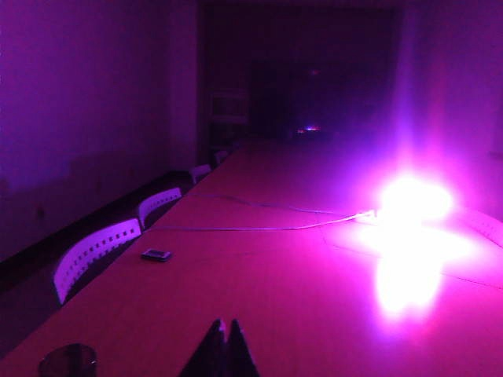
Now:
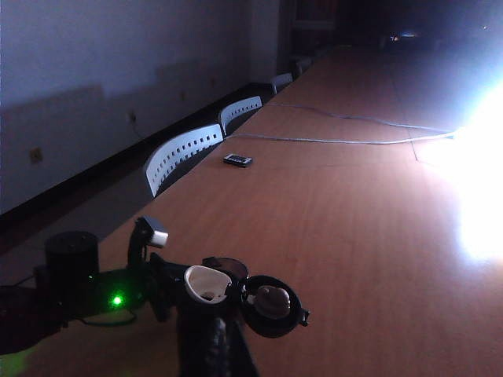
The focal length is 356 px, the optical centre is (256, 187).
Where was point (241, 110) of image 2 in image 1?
[160, 202]
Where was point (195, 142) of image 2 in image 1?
[110, 239]
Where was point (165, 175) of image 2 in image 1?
[75, 278]
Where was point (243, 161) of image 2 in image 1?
[161, 255]
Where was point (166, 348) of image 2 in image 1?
out of view
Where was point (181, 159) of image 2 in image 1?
[95, 259]
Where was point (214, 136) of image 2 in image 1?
[132, 230]
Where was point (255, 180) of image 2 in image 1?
[175, 275]
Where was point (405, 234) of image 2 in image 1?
[319, 318]
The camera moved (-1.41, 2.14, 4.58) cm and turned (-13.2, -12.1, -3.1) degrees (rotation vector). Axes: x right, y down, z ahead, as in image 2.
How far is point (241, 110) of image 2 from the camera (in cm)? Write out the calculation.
In image 1: (160, 202)
Lens distortion: small
Without the rotation = (160, 202) rotated by (13.2, 12.1, 3.1) degrees = (238, 117)
Disparity in y = 117 − 110 = 7 px, too small to triangulate
Estimated depth ≈ 174.7 cm
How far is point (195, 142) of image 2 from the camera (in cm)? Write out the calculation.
In image 1: (110, 239)
Lens distortion: small
Without the rotation = (110, 239) rotated by (13.2, 12.1, 3.1) degrees = (192, 150)
Disparity in y = 150 − 142 = 8 px, too small to triangulate
Estimated depth ≈ 126.6 cm
